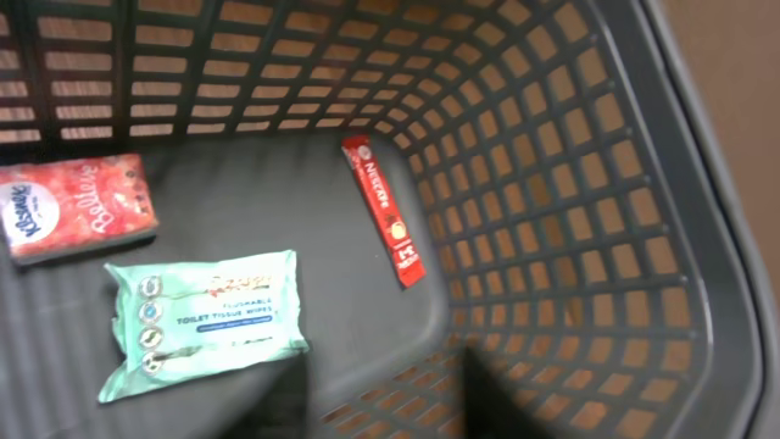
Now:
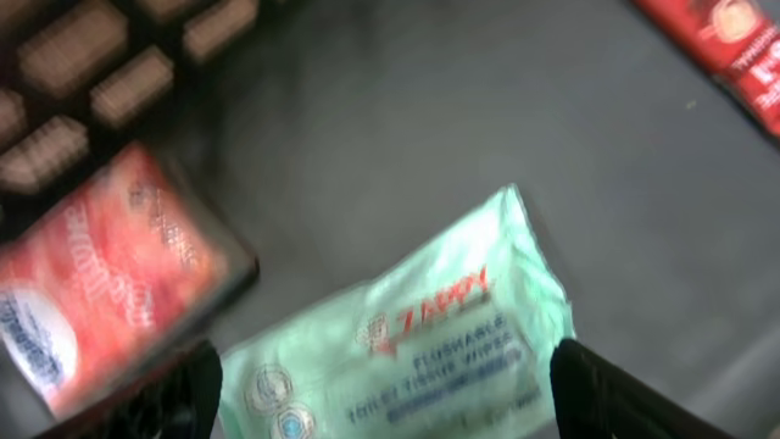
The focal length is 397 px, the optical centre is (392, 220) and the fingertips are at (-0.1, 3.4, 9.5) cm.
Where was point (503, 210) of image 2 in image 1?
[288, 257]
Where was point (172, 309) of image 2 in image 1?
[118, 230]
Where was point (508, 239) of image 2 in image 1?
[286, 271]
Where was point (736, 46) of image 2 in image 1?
[396, 241]
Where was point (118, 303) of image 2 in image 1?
[93, 214]
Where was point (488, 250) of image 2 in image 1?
[274, 272]
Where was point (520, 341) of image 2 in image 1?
[274, 313]
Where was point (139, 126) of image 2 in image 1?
[134, 144]
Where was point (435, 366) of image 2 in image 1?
[232, 310]
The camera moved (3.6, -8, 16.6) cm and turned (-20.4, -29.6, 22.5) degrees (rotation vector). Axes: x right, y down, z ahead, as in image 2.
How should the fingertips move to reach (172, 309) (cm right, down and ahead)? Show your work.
Same point in image 1: (118, 230)
Lens distortion: small
With the camera's turn undone = (118, 230) rotated by (20.4, 29.6, -22.5) degrees = (347, 149)
Disparity in x = 347 - 172 = 175 px
Pixels from centre = 347 - 392 = -45 px
Depth = (focal length * move right - pixels from centre * move ahead) / disparity = (397 * 3.6 - (-45) * 16.6) / 175 = (1429.2 - (-747)) / 175 = 2176.2 / 175 = 12.4 cm
Right of the camera = (x - centre x) * depth / focal length = (172 - 392) * 12.4 / 397 = -6.9 cm
Down from the camera = (y - centre y) * depth / focal length = (309 - 220) * 12.4 / 397 = 2.8 cm
Offset = (right, down, depth) - fingertips = (-6.9, 2.8, 12.4) - (-0.1, 3.4, 9.5) = (-6.8, -0.6, 2.9) cm
Would closing now pinch that exact spot? no
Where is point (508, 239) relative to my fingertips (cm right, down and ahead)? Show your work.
Same point in image 1: (286, 271)
Lens distortion: small
With the camera's turn undone = (286, 271) rotated by (20.4, 29.6, -22.5) degrees = (492, 124)
Disparity in y = 124 - 239 = -115 px
Pixels from centre = 124 - 220 = -96 px
Depth = (focal length * move down - pixels from centre * move ahead) / disparity = (397 * (-8) - (-96) * 16.6) / (-115) = (-3176 - (-1593.6)) / (-115) = -1582.4 / (-115) = 13.8 cm
Right of the camera = (x - centre x) * depth / focal length = (508 - 392) * 13.8 / 397 = 4.0 cm
Down from the camera = (y - centre y) * depth / focal length = (239 - 220) * 13.8 / 397 = 0.7 cm
Offset = (right, down, depth) - fingertips = (4.0, 0.7, 13.8) - (-0.1, 3.4, 9.5) = (4.1, -2.7, 4.3) cm
Would closing now pinch that exact spot? no
